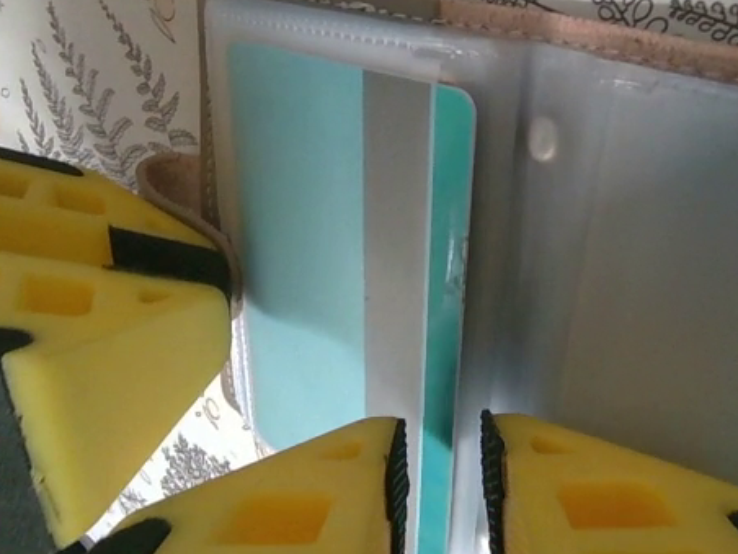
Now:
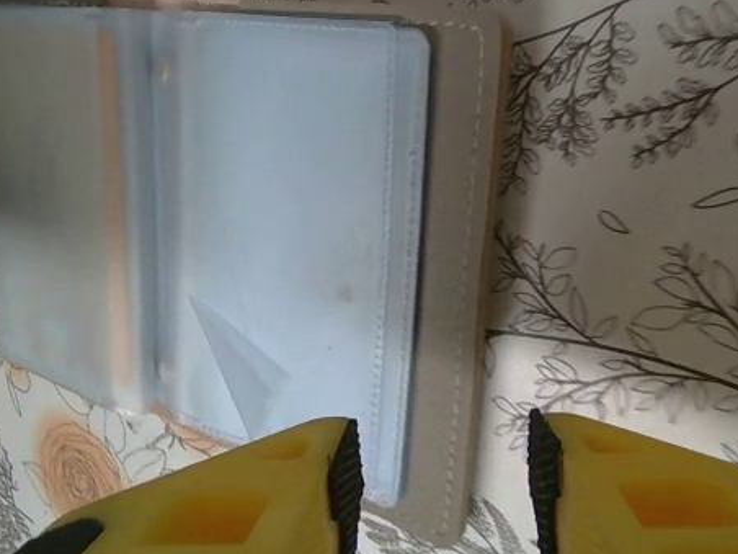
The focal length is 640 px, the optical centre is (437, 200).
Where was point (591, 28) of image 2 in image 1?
out of view
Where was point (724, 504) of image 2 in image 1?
on the gripper
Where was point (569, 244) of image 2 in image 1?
out of view
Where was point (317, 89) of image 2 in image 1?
out of view
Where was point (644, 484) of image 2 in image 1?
on the gripper
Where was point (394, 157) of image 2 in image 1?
out of view
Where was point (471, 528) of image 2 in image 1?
out of view
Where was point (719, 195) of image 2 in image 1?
out of view
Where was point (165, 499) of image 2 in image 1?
on the gripper
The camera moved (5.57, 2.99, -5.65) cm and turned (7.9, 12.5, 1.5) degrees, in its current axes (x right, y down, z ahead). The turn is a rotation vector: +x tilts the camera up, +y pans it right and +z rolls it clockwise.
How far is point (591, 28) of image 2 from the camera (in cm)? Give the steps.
Match in image 1: out of view, so can't triangulate
Estimated depth: about 10.4 cm
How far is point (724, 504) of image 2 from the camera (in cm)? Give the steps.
Match in image 1: it moves with the camera, so can't triangulate
Estimated depth: about 6.7 cm
